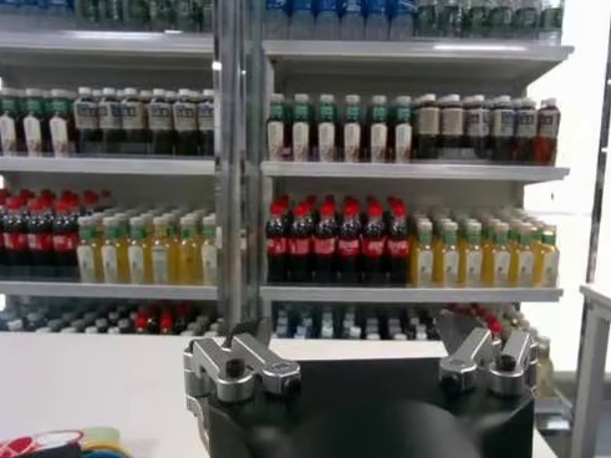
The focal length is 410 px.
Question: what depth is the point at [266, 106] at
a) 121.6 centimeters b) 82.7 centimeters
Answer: a

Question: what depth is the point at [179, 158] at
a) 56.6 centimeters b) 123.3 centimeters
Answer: b

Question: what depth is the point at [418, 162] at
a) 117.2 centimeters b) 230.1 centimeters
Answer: a

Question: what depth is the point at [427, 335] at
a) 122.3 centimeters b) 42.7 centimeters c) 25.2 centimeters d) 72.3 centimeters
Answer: a

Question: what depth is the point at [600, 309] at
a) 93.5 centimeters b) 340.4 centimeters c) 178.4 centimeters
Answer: a

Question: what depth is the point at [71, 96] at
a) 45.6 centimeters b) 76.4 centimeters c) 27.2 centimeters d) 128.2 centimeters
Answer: d

